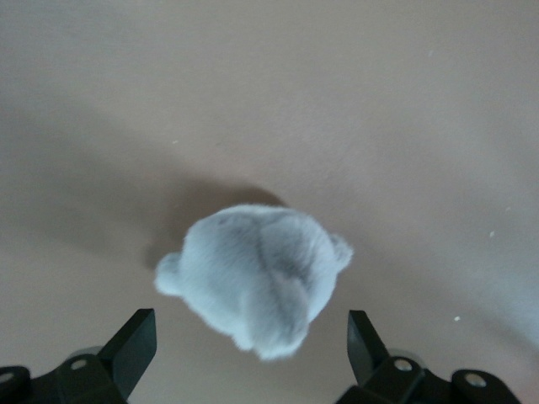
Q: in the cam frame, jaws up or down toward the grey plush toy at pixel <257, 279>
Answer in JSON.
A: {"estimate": "up"}
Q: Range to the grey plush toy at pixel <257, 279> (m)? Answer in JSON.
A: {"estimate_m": 0.154}
